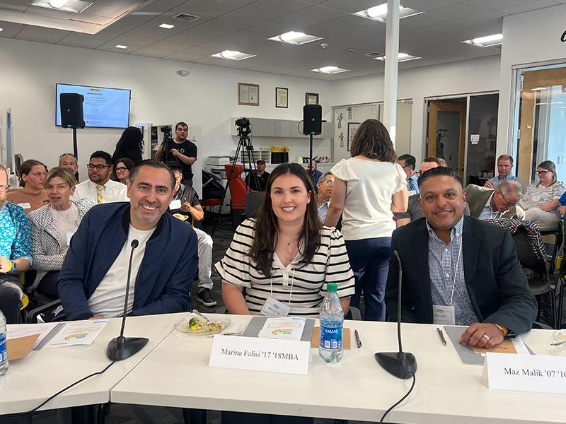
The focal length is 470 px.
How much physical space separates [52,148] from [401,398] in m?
8.43

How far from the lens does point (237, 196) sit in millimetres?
8357

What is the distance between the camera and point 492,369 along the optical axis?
1.30m

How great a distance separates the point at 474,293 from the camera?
192 centimetres

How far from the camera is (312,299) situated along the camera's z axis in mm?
2076

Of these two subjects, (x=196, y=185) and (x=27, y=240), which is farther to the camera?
(x=196, y=185)

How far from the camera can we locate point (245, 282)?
2.09 meters

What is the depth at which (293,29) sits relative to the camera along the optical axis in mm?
6901

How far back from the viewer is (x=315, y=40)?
7.57 metres

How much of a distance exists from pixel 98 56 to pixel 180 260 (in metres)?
7.58

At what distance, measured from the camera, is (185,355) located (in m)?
1.51

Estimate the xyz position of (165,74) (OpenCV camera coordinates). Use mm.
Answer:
(-2331, -2741, 9372)

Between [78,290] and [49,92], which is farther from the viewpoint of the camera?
[49,92]

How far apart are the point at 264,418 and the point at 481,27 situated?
674cm

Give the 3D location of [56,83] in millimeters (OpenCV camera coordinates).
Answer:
(-3910, -2215, 8146)

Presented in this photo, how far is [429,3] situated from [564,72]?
194 cm

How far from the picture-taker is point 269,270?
2054 mm

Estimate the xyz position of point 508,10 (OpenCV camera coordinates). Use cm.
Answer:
(285, -255, 589)

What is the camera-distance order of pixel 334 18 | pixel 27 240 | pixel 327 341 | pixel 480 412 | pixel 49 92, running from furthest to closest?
pixel 49 92
pixel 334 18
pixel 27 240
pixel 327 341
pixel 480 412

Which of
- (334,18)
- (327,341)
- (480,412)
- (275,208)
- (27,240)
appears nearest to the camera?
(480,412)

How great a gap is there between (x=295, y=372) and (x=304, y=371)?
3 cm

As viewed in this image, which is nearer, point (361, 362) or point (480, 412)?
point (480, 412)

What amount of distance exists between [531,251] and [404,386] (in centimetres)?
215
